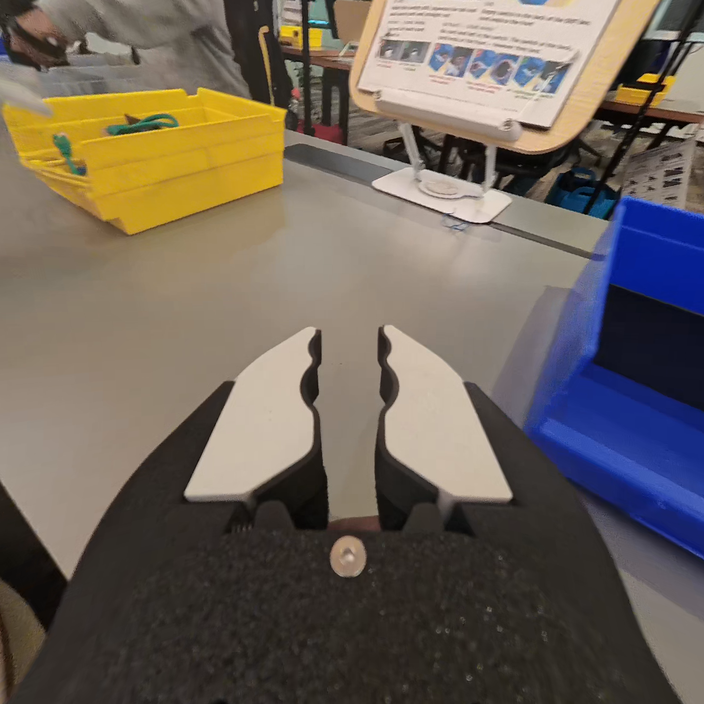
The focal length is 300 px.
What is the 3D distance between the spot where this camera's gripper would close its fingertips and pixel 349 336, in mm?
139

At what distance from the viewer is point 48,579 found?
7.83 inches

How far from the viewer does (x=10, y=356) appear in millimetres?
237

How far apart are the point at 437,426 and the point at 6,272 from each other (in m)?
0.455

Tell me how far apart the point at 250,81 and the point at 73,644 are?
5.255ft

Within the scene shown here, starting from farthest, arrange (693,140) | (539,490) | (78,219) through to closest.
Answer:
(693,140) > (78,219) > (539,490)

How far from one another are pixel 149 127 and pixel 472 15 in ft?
1.485

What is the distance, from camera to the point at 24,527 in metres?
0.209

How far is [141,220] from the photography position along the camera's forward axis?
0.367 metres

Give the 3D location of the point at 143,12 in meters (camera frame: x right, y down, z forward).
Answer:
(-0.542, -0.884, 0.770)

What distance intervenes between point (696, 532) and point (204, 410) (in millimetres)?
235

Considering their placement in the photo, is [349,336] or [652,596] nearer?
[652,596]

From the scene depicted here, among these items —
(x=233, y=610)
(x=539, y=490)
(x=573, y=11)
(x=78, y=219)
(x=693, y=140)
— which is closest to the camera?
(x=233, y=610)

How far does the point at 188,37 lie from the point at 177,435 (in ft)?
4.491

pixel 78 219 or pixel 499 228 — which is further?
pixel 499 228

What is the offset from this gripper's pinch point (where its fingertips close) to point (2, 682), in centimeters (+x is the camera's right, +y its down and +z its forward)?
(-18.2, 18.2, 1.1)

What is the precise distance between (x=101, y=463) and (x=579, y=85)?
58.0cm

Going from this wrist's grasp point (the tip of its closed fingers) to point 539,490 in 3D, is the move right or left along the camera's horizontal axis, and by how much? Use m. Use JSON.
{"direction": "right", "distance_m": 0.041}

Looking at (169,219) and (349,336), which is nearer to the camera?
(349,336)

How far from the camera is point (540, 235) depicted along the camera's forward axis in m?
0.460

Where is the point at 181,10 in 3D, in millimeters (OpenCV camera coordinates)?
(-489, -981, 848)

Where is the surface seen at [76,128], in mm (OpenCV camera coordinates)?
(-388, -315, 415)

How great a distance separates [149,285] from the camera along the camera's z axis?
1.013 ft

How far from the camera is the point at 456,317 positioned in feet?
1.026

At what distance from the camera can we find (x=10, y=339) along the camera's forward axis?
9.80 inches

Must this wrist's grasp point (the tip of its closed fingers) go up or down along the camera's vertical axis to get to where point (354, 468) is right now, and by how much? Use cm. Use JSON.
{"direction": "down", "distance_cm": 8.8}

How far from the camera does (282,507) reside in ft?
0.195
